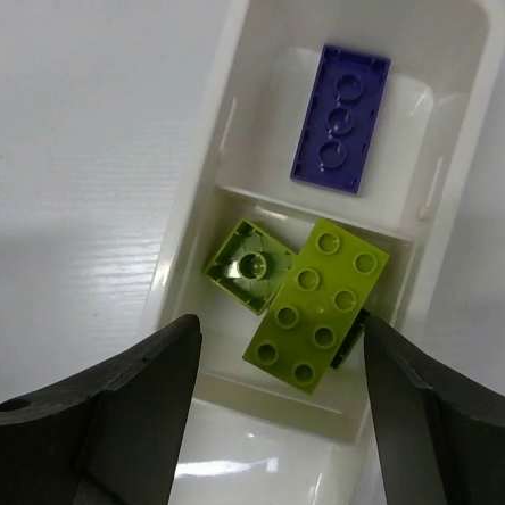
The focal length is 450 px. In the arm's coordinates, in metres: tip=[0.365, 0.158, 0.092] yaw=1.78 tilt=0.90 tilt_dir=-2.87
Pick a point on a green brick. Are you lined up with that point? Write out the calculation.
Green brick: at (304, 329)
Going straight down, the gripper lands at: (287, 321)
Offset right in the picture ~ 0.005 m
Offset up in the picture ~ -0.003 m
Picture right, in the arm's axes = (cos(yaw), sin(yaw)) = (cos(1.78), sin(1.78)) = (-0.208, 0.978)
Picture up, in the arm's axes = (-sin(yaw), cos(yaw)) = (-0.978, -0.208)
Move = offset right * picture right + offset up * picture up = 0.005 * (-0.208, 0.978) + (-0.003) * (-0.978, -0.208) = (0.002, 0.006) m
Target = tip + move = (0.365, 0.158) + (0.002, 0.006) = (0.367, 0.164) m
Distance to move = sqrt(0.002**2 + 0.006**2) = 0.006 m
Lined up (within 0.02 m)? 0.006 < 0.02, so yes
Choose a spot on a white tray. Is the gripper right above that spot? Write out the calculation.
White tray: at (268, 472)
Going straight down, the gripper lands at: (287, 321)
Offset right in the picture ~ -0.015 m
Offset up in the picture ~ -0.079 m
Picture right, in the arm's axes = (cos(yaw), sin(yaw)) = (cos(1.78), sin(1.78)) = (-0.208, 0.978)
Picture up, in the arm's axes = (-sin(yaw), cos(yaw)) = (-0.978, -0.208)
Move = offset right * picture right + offset up * picture up = -0.015 * (-0.208, 0.978) + (-0.079) * (-0.978, -0.208) = (0.080, 0.002) m
Target = tip + move = (0.365, 0.158) + (0.080, 0.002) = (0.445, 0.160) m
Distance to move = sqrt(0.080**2 + 0.002**2) = 0.080 m
Lined up (within 0.02 m)? 0.080 >= 0.02, so no
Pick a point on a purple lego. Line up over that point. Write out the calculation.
Purple lego: at (349, 84)
Going straight down, the gripper lands at: (287, 321)
Offset right in the picture ~ 0.025 m
Offset up in the picture ~ 0.106 m
Picture right, in the arm's axes = (cos(yaw), sin(yaw)) = (cos(1.78), sin(1.78)) = (-0.208, 0.978)
Picture up, in the arm's axes = (-sin(yaw), cos(yaw)) = (-0.978, -0.208)
Move = offset right * picture right + offset up * picture up = 0.025 * (-0.208, 0.978) + 0.106 * (-0.978, -0.208) = (-0.109, 0.002) m
Target = tip + move = (0.365, 0.158) + (-0.109, 0.002) = (0.256, 0.160) m
Distance to move = sqrt((-0.109)**2 + 0.002**2) = 0.109 m
Lined up already (within 0.02 m)? 0.109 >= 0.02, so no
